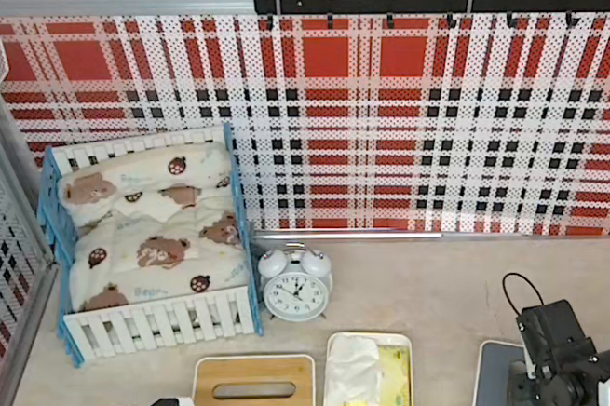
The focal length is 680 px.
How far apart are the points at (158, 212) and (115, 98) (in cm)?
19.3
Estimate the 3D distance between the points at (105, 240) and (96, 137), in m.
0.182
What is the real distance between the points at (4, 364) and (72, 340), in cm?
18.4
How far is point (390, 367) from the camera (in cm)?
99.6
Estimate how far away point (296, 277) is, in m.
1.053
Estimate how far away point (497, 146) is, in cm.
114.8
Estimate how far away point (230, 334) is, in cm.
109.0
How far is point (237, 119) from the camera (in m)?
1.111
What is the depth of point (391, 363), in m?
1.010
